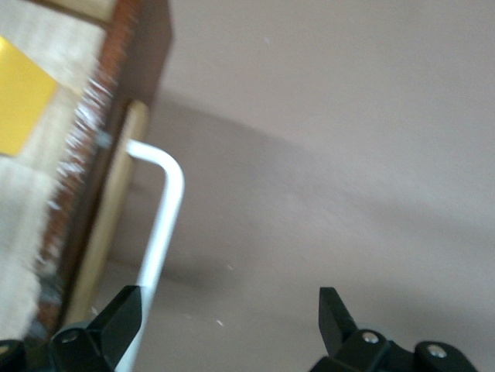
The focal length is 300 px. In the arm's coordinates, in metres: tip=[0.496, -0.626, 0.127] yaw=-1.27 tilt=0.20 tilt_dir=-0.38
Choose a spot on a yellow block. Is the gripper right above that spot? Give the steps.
Yellow block: pixel (26, 87)
Where the gripper would land: (223, 261)
Gap right in the picture ≈ -0.110 m
Gap up in the picture ≈ 0.119 m
Picture right, in the arm's axes = (cos(yaw), sin(yaw)) = (cos(-1.27), sin(-1.27)) = (0.296, -0.955)
Picture up, in the arm's axes = (-sin(yaw), cos(yaw)) = (0.955, 0.296)
Move = gap right × picture right + gap up × picture up = -0.110 × (0.296, -0.955) + 0.119 × (0.955, 0.296) = (0.081, 0.140) m
Goal = tip + move = (0.496, -0.626) + (0.081, 0.140) = (0.577, -0.486) m
Distance to move = √(0.081² + 0.140²) = 0.162 m
Lined up (within 0.02 m)? 0.162 ≥ 0.02, so no
